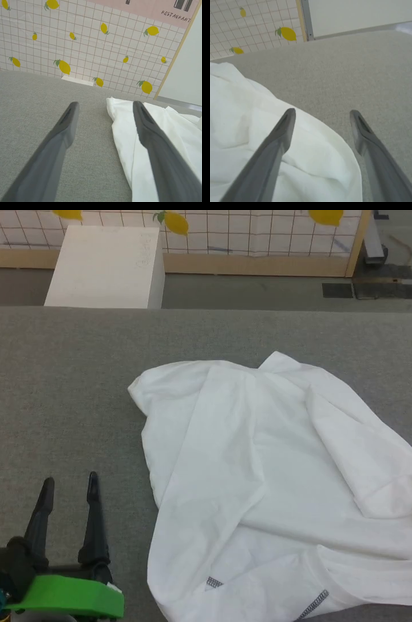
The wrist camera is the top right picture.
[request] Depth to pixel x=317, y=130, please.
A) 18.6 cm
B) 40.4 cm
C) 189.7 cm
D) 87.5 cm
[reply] A
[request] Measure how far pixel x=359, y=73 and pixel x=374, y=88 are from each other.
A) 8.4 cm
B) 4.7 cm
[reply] B
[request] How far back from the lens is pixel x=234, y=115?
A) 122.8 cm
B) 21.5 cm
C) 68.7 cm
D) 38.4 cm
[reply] B
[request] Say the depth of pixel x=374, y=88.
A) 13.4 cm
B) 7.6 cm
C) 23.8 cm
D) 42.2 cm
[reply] C
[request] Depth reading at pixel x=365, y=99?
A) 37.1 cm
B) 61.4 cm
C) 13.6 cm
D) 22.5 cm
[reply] D
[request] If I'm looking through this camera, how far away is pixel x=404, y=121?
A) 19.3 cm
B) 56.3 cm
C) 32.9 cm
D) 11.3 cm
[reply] A
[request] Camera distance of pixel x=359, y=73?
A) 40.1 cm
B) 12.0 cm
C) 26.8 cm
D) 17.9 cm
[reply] C
